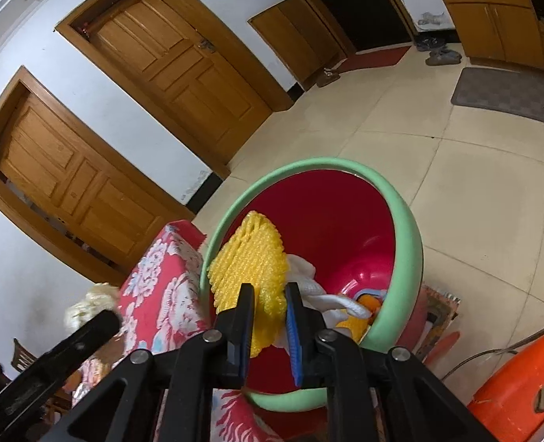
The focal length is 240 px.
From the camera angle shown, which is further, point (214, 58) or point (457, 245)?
point (214, 58)

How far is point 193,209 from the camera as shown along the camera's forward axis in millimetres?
1864

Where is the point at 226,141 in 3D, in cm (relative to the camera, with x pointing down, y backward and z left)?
(-71.4, -206.8, 40.7)

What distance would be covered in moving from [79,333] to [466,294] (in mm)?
733

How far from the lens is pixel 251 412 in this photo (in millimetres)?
127

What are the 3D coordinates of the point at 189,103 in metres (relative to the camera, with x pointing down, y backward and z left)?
(-0.999, -1.789, 0.695)

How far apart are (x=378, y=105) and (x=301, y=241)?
126.3 centimetres

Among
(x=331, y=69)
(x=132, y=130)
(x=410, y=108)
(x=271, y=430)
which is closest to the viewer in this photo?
(x=271, y=430)

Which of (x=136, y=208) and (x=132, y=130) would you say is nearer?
(x=132, y=130)

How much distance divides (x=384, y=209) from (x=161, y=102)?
1.994 m

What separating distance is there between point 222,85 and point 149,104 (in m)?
0.734

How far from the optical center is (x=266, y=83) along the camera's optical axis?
1.904 metres

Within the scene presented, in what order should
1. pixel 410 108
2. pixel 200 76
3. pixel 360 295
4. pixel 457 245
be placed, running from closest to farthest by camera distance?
pixel 360 295 → pixel 457 245 → pixel 410 108 → pixel 200 76

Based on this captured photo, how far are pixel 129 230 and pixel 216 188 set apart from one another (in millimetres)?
872

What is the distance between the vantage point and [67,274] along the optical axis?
4.558 feet

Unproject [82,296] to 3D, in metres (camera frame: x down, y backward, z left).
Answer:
(0.621, -1.497, 1.595)

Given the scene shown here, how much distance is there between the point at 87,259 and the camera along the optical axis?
1.576 m

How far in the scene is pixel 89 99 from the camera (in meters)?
1.182

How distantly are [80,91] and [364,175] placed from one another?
1.928 meters

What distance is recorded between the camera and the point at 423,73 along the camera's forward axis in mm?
1103

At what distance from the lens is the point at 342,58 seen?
2.101 metres

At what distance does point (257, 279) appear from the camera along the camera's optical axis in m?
0.125

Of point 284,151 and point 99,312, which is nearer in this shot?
point 99,312
